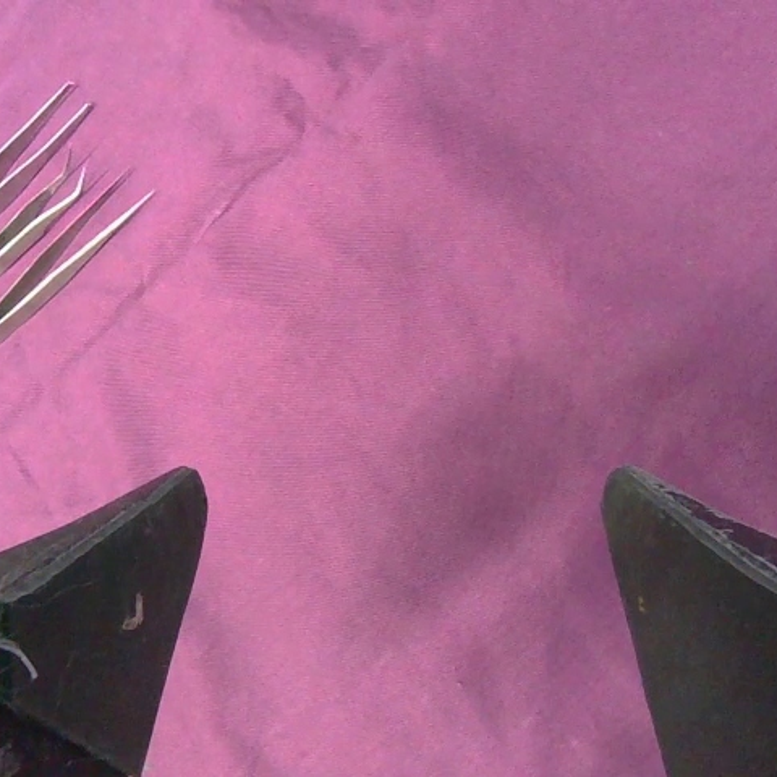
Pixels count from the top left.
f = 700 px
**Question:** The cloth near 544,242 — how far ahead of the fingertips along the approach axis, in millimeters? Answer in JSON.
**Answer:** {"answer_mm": 109}

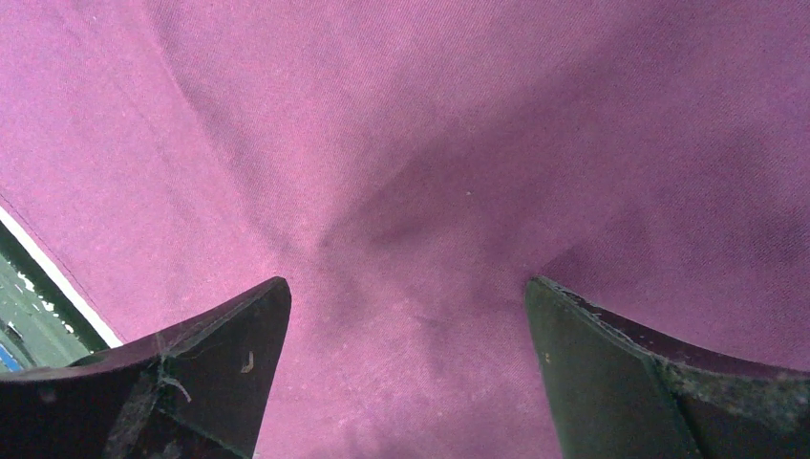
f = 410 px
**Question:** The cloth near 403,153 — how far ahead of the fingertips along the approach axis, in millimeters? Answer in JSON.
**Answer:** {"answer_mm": 35}

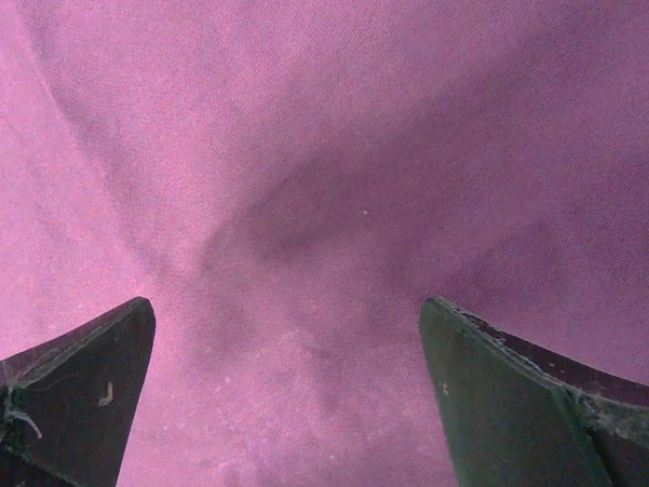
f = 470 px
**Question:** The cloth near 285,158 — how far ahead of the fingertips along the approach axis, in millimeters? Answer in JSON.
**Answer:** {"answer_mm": 40}

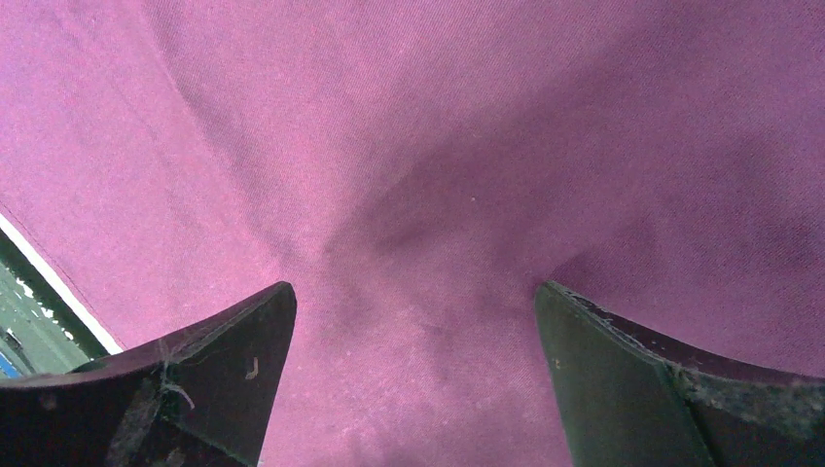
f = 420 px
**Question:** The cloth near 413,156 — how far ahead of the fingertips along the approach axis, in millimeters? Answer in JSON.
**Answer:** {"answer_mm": 34}

